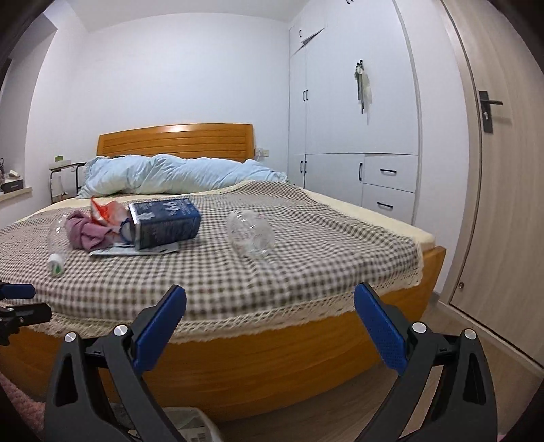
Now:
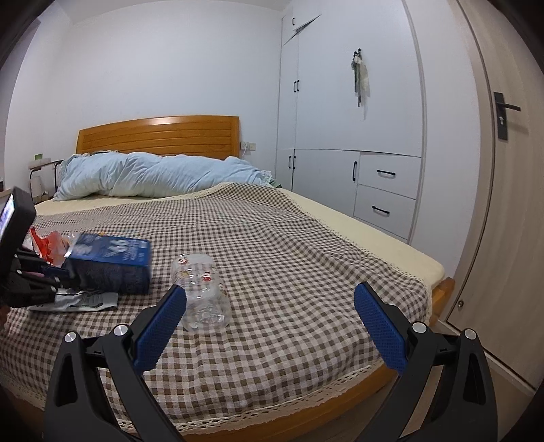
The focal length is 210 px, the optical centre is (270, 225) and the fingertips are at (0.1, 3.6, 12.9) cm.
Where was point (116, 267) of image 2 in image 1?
[179, 220]
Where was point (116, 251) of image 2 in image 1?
[174, 210]
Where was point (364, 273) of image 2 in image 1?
[365, 230]
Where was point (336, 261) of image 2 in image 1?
[344, 224]
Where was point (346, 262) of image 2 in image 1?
[352, 225]
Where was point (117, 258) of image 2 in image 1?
[178, 214]
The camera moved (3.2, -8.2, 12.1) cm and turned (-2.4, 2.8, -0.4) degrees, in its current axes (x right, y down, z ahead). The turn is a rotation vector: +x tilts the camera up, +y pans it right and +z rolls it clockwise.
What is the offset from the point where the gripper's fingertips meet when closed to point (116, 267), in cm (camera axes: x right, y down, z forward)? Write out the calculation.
Match in image 1: (179, 220)
Lens distortion: too large to triangulate
Depth ≈ 22.0 cm
Right of the camera ≈ -20.5 cm
Down from the camera ≈ 5.6 cm
Offset = (right, down, depth) − fingertips = (-20.5, 5.6, 22.0) − (0.1, 3.6, 12.9) = (-20.6, 2.0, 9.1) cm
Between the fingers? no
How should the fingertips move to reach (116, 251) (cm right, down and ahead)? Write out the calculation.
Match in image 1: (174, 210)
Lens distortion: too large to triangulate
Depth ≈ 23.3 cm
Right of the camera ≈ -21.4 cm
Down from the camera ≈ 3.6 cm
Offset = (right, down, depth) − fingertips = (-21.4, 3.6, 23.3) − (0.1, 3.6, 12.9) = (-21.5, 0.0, 10.4) cm
Between the fingers? no
